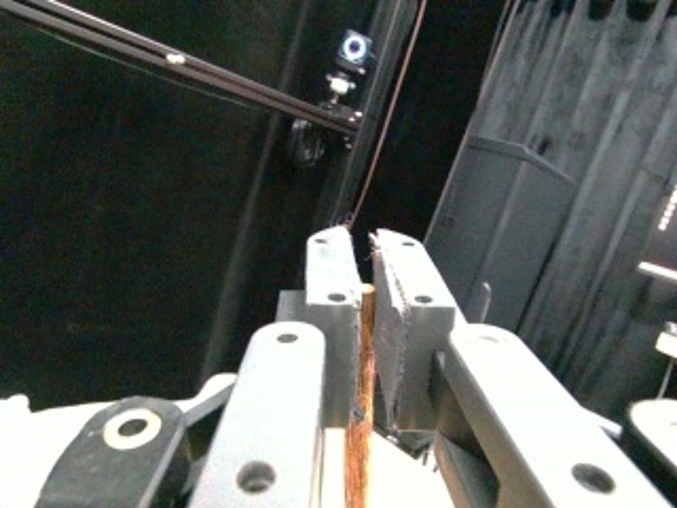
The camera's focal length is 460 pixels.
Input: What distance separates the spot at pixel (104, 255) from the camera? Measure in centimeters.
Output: It's about 102.5cm away.
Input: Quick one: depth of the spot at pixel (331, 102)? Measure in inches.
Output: Roughly 52.3in from the viewpoint.
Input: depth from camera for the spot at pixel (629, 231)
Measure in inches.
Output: It's roughly 72.7in from the lens.
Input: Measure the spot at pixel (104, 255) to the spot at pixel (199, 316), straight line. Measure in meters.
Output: Somewhere around 0.347m.
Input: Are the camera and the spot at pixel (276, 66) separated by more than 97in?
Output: No
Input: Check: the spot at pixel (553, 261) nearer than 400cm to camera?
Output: Yes
